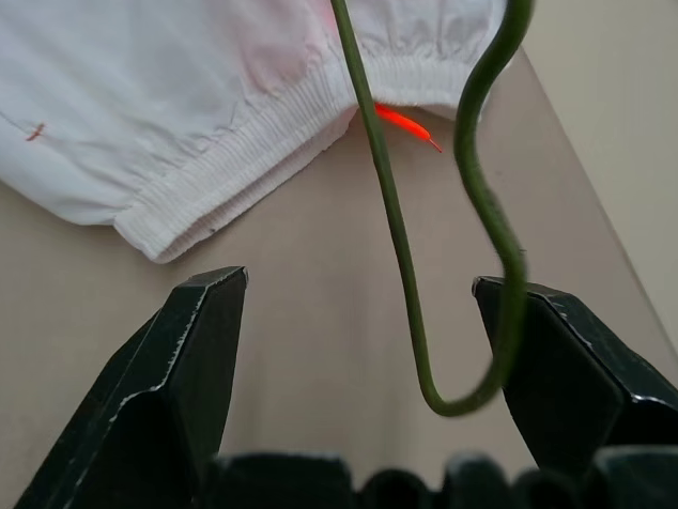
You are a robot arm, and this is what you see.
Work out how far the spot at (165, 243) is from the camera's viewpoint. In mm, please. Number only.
176
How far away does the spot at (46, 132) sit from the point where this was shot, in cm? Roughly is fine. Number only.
18
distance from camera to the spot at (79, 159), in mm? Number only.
177
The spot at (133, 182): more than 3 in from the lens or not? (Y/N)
Y
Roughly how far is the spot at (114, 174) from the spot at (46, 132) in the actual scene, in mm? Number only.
33
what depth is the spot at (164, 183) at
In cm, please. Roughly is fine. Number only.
19
